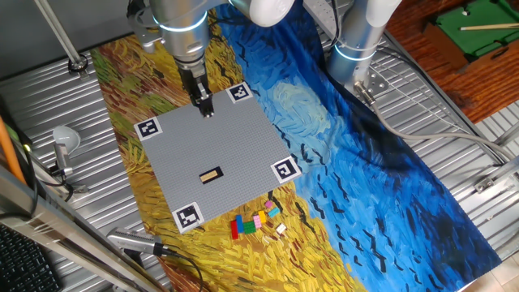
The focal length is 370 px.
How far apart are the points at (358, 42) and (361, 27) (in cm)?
5.4
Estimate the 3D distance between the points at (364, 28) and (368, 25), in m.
0.015
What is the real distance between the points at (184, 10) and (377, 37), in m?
0.591
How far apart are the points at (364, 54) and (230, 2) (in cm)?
53.1
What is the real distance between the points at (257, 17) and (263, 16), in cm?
1.0
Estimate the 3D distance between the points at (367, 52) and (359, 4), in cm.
16.7
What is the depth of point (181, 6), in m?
0.637
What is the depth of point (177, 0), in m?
0.625
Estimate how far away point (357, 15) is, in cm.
96.1
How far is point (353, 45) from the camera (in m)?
1.037
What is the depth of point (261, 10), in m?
0.623
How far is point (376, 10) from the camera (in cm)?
90.9
